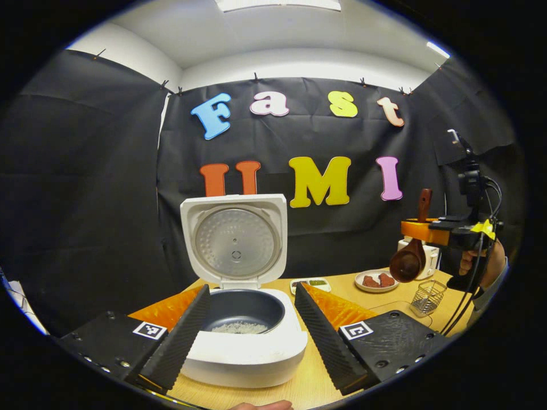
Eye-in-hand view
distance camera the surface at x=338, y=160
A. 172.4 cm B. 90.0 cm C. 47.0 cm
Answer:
B.
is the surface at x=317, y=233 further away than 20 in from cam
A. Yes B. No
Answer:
A.
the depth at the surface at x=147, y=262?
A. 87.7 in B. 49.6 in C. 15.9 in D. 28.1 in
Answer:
D.
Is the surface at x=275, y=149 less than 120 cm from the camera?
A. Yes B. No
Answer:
A.
